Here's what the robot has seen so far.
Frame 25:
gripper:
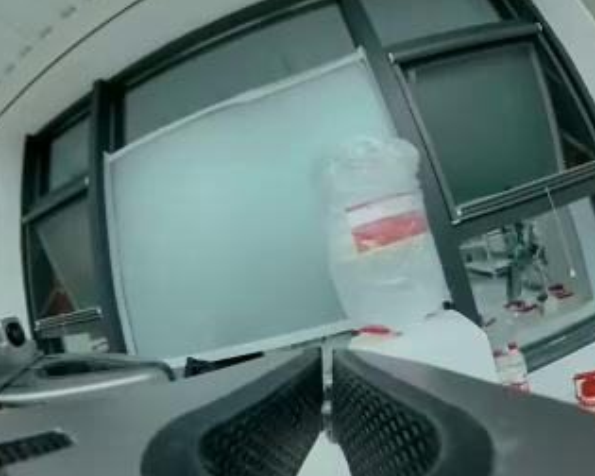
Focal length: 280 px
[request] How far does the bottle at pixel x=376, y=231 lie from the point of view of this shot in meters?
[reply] About 0.63 meters
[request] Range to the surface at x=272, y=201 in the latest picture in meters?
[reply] About 1.43 meters
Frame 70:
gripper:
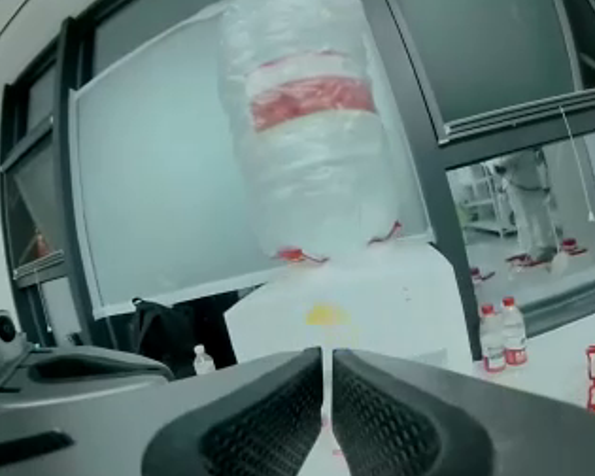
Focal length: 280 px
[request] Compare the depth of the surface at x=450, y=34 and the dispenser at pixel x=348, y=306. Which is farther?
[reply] The surface at x=450, y=34
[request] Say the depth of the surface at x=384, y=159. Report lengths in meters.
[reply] About 0.43 meters
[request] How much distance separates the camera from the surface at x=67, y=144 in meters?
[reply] About 1.44 meters
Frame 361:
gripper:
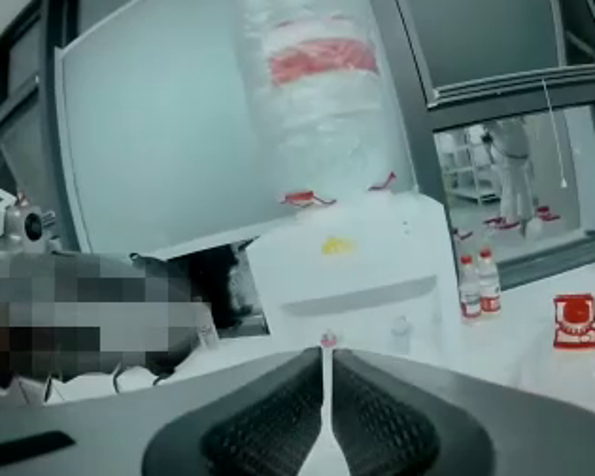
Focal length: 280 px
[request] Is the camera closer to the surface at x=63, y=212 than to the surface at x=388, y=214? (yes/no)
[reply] No
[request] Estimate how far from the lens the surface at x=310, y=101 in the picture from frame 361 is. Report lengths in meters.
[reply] About 0.44 meters
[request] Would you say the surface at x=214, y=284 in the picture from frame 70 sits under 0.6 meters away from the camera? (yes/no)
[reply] No
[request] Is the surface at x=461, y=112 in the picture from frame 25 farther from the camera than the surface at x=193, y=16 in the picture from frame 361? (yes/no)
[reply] Yes
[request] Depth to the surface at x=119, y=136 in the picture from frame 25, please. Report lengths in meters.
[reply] About 1.81 meters
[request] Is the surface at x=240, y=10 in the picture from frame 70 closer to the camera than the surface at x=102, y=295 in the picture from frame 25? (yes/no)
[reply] Yes
